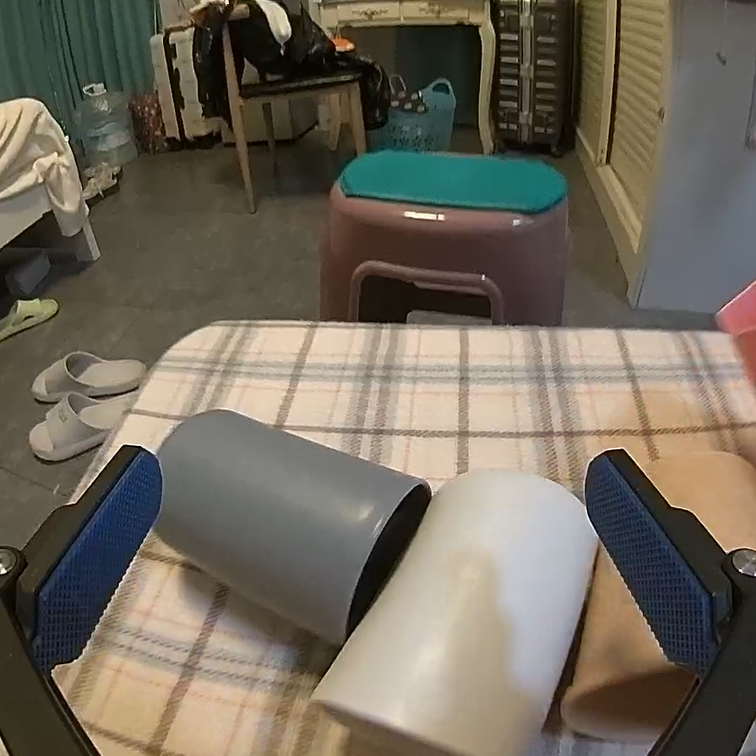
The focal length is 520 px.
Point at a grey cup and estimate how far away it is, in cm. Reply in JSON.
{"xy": [299, 524], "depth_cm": 15.9}
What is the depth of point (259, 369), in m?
0.323
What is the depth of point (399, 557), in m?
0.162
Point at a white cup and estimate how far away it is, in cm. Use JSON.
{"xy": [449, 673], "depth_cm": 11.1}
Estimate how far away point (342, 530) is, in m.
0.154
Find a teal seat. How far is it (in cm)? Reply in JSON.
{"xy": [515, 185], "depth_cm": 65.7}
